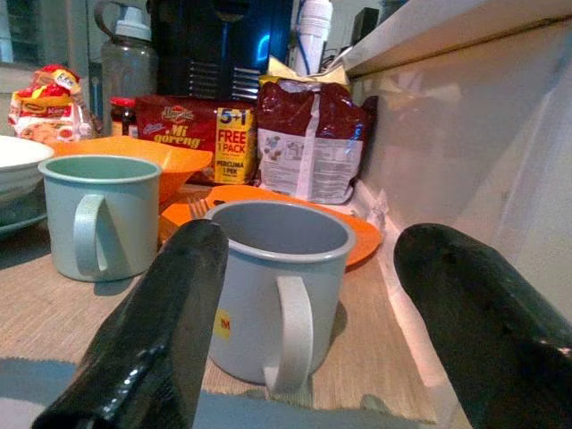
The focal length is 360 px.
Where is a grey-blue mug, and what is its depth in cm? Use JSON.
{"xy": [273, 299], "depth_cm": 17.0}
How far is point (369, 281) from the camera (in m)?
0.301
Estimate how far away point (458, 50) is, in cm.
25.0
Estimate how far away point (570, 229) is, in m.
0.157
